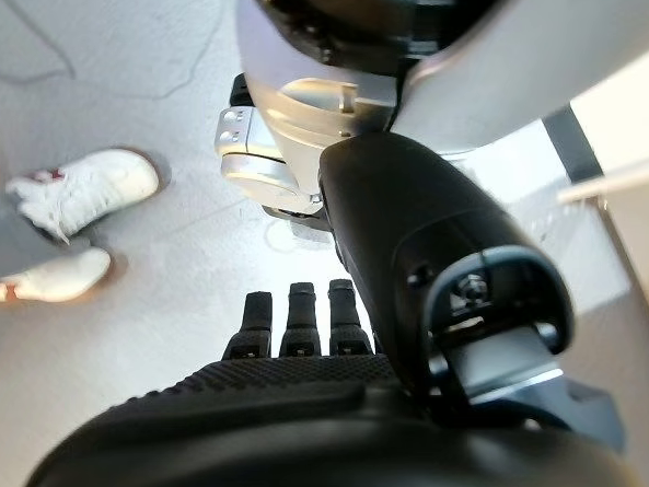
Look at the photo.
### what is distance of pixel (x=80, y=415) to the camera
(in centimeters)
68.6 cm

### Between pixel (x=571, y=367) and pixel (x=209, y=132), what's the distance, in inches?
39.5 in

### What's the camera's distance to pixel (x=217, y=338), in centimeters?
72.0 cm

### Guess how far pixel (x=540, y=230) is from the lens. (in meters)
0.799 m

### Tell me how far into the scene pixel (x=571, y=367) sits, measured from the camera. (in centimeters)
79.3 cm

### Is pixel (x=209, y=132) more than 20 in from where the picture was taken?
Yes

